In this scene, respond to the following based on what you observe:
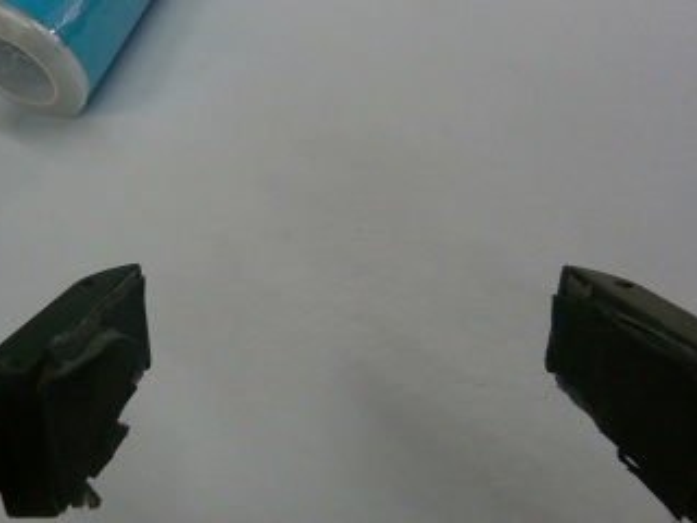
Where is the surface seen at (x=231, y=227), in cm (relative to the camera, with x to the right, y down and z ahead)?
(-4.6, -1.3, 18.4)

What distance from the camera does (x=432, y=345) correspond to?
15.9 centimetres

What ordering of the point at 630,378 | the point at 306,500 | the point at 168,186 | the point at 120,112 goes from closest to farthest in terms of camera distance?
the point at 630,378 → the point at 306,500 → the point at 168,186 → the point at 120,112

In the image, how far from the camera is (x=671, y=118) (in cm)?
20.3

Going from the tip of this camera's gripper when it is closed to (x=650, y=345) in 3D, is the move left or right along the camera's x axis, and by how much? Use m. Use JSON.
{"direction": "right", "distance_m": 0.045}

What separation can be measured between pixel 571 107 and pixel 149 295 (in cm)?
18.9

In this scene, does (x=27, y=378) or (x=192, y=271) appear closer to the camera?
(x=27, y=378)

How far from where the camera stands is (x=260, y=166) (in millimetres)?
198

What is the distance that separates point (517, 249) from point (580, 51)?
0.114m

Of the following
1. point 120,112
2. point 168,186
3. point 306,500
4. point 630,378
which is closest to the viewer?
point 630,378

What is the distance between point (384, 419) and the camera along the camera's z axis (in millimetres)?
148

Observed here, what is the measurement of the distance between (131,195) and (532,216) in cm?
16.1

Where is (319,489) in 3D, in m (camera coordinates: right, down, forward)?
(-0.009, 0.068, 0.140)

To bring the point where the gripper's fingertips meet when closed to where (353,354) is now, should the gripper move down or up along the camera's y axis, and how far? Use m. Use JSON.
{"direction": "down", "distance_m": 0.024}

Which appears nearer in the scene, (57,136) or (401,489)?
(401,489)

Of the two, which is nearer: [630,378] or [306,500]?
[630,378]

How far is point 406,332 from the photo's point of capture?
161mm

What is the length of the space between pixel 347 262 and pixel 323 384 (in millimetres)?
46

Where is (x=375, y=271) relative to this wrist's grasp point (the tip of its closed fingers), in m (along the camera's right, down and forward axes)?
(0.011, -0.003, 0.060)

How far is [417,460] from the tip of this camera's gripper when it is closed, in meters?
0.065

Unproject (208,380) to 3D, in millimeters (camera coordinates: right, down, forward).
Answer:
(-47, 40, 155)

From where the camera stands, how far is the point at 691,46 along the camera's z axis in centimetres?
22.3

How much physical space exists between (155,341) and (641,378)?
142 mm

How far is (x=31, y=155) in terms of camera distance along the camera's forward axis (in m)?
0.207

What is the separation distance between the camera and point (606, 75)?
0.217 meters

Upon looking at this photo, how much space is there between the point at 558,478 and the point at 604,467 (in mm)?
13

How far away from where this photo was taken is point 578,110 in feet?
0.679
